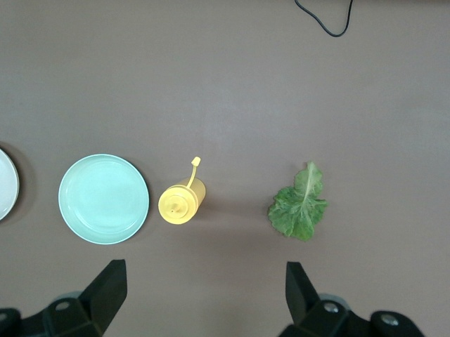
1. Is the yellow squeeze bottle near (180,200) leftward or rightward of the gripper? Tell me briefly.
Left, as far as I can tell.
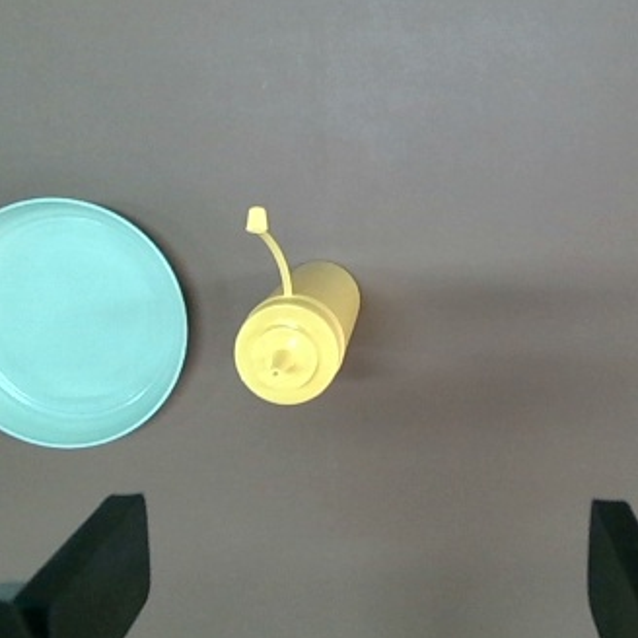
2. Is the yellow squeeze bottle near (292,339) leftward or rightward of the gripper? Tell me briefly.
Left, as far as I can tell.
